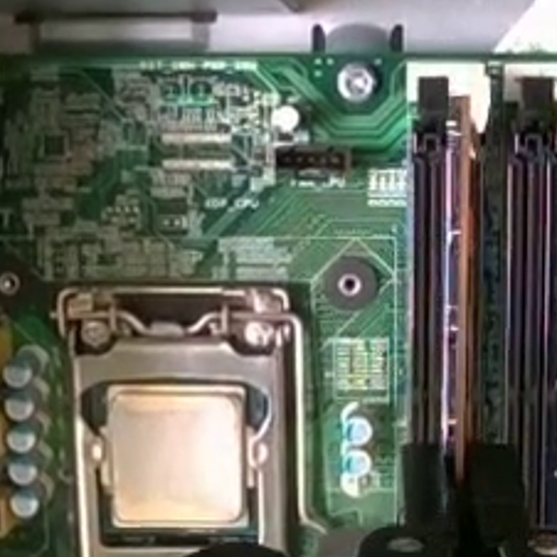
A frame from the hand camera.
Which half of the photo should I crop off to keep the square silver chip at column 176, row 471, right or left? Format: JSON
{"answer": "right"}
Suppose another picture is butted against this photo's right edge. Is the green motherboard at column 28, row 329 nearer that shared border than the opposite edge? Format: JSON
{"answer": "no"}
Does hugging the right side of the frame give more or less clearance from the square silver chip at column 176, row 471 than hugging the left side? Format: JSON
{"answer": "more"}
